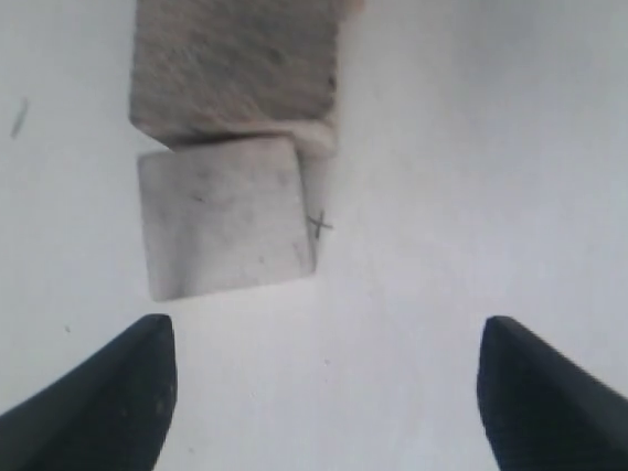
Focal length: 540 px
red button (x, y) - Not in view.
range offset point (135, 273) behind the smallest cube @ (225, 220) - 4 cm.
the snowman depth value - Can't see any snowman.
